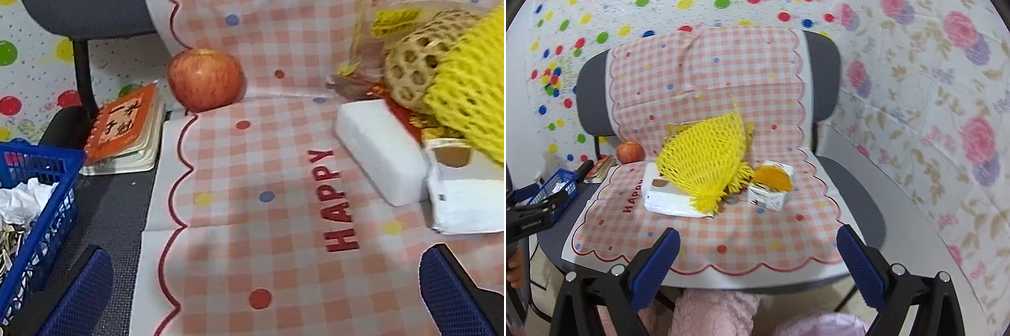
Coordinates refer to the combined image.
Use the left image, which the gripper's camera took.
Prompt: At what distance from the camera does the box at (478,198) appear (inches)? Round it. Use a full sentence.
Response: The distance between the lens and the box at (478,198) is 10 in.

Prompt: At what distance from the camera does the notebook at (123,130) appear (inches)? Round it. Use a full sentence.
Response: The distance between the lens and the notebook at (123,130) is 15 in.

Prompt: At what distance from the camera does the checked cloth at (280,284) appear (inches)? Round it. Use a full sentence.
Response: The distance between the lens and the checked cloth at (280,284) is 10 in.

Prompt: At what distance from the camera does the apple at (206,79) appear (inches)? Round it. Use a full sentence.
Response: The distance between the lens and the apple at (206,79) is 16 in.

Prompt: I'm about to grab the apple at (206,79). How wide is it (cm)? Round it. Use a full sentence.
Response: The physical width of the apple at (206,79) comes out to 8 cm.

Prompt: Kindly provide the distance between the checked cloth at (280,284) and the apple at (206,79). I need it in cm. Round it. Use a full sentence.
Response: Between the checked cloth at (280,284) and the apple at (206,79), the distance is 23 cm.

